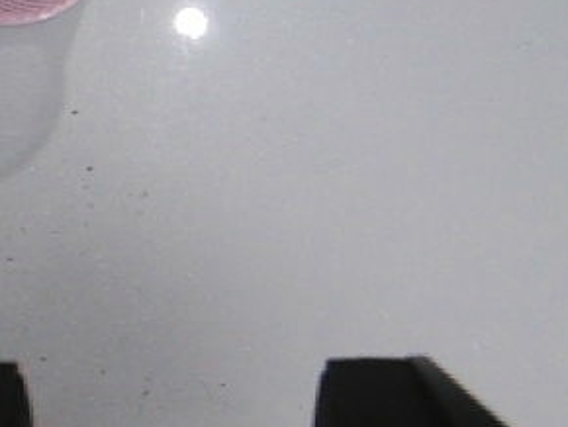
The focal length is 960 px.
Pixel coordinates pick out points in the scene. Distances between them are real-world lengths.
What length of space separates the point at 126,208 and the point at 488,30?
185 mm

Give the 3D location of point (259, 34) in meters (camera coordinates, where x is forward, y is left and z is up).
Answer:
(0.413, 0.010, 0.077)

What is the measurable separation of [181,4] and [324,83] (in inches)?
2.74

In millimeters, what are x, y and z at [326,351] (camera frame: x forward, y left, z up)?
(371, -15, -52)

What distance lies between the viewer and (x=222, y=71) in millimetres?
402

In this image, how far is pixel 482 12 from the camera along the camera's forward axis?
44.5cm

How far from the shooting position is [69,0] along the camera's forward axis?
0.388m

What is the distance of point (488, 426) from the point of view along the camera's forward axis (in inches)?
3.95

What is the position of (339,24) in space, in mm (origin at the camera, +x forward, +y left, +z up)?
(425, -24, 82)

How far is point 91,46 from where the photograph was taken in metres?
0.390

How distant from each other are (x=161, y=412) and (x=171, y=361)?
0.019 meters

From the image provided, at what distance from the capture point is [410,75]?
0.424 metres

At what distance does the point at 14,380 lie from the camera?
10.5cm

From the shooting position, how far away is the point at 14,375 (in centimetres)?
10.6

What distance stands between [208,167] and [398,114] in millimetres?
87

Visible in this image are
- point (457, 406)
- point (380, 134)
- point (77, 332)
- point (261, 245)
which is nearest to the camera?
point (457, 406)

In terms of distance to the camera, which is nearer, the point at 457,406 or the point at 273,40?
the point at 457,406

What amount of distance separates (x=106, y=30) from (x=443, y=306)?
17.5 cm

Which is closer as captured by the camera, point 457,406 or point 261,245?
point 457,406

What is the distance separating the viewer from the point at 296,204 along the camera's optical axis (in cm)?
38.9

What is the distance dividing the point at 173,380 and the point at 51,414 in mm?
45

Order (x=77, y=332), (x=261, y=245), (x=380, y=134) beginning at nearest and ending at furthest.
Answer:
(x=77, y=332)
(x=261, y=245)
(x=380, y=134)
